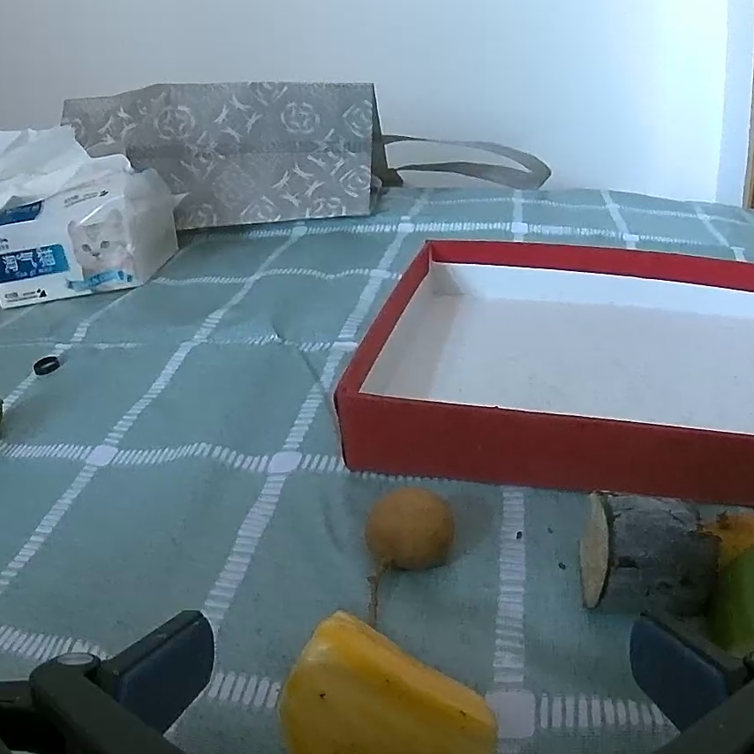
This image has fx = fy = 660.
Q: What would you say the width of the small brown fruit seen at (410, 530) is (cm)? Reply in plain English.
A: 2.8 centimetres, roughly.
Q: Which has more distance from the camera: the small brown fruit seen at (410, 530) or the tissue box seen at (77, 247)? Reply in plain English.
A: The more distant is the tissue box.
Q: Of the two, the grey paper bag seen at (253, 150) and the red tray seen at (676, 461), which one is farther back? Reply in plain English.
A: The grey paper bag sits farther back.
